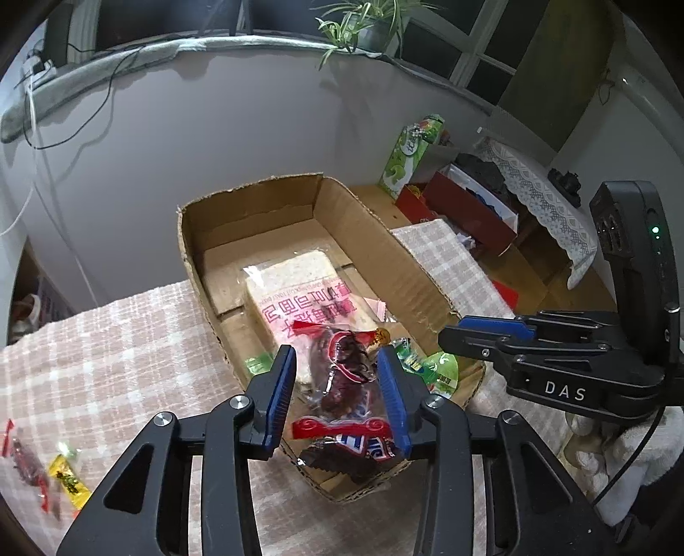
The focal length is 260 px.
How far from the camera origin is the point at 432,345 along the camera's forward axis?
0.23 m

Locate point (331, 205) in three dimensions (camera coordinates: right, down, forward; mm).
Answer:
(-6, -88, 286)

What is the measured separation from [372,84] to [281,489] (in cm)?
78.4

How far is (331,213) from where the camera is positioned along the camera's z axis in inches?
11.39

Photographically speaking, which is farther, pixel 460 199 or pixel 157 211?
pixel 460 199

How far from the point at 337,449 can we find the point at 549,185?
4.203 ft

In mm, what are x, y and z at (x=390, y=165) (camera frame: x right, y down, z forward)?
(180, -404, 816)

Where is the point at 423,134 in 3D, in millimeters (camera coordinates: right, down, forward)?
(261, -452, 671)

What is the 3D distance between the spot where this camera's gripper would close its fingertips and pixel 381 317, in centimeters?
13.2

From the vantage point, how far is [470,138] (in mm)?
881

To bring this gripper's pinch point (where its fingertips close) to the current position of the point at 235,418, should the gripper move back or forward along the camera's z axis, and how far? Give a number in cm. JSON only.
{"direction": "back", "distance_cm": 6.2}

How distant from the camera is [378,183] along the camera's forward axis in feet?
2.91

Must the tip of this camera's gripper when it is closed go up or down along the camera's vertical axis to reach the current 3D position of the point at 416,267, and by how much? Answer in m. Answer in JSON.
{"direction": "up", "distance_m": 0.050}

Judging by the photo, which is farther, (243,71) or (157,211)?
(157,211)

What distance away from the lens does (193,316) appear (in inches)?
8.25

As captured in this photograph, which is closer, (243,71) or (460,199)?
(243,71)

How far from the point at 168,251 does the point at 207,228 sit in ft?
1.71

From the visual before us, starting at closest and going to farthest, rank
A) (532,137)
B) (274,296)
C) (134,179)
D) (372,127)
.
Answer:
1. (274,296)
2. (134,179)
3. (372,127)
4. (532,137)

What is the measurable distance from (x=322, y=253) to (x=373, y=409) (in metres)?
0.15

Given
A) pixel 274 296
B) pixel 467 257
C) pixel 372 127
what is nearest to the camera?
pixel 274 296

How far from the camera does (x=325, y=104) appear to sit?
1.755 feet

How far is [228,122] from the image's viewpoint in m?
0.45

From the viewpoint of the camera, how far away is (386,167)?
2.722 ft

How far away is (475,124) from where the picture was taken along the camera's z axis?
32.15 inches

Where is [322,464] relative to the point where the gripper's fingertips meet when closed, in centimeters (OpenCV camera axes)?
(-0.8, 6.0, -1.6)

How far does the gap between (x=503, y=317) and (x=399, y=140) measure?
66.6 cm

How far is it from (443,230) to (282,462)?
370mm
